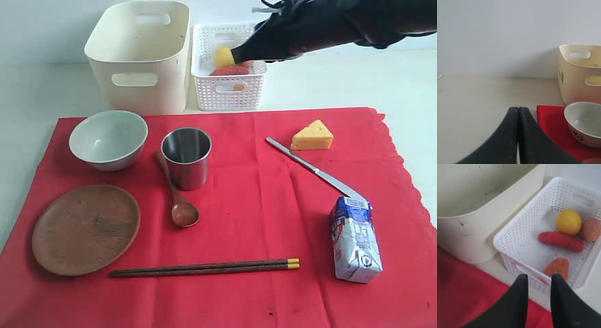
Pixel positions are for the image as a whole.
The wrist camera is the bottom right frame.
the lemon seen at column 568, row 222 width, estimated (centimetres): 5
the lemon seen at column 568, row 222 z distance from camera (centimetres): 34
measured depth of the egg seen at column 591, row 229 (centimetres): 34
